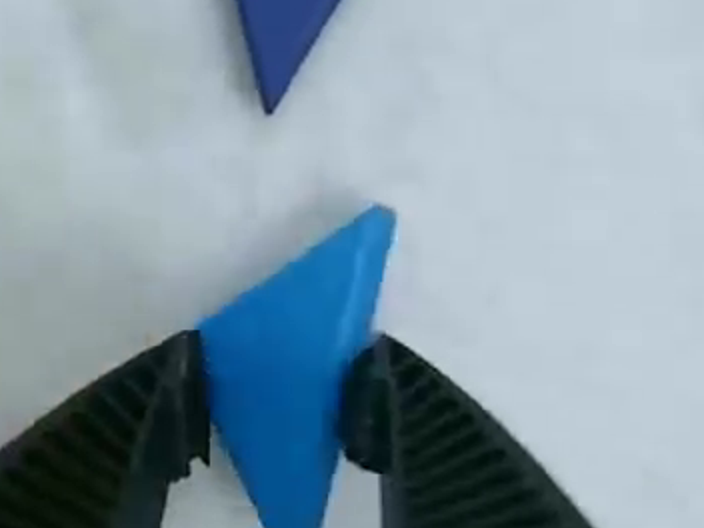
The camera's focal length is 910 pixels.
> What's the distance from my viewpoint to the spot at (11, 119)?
Approximately 121 millimeters
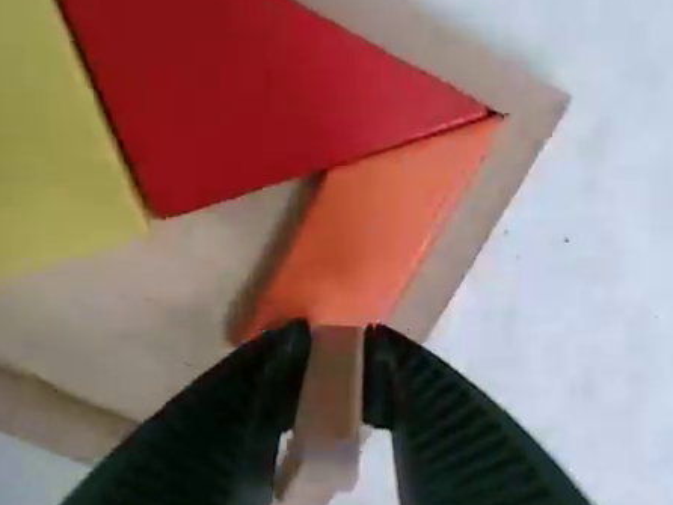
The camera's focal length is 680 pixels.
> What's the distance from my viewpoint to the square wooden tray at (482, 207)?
Approximately 149 millimeters
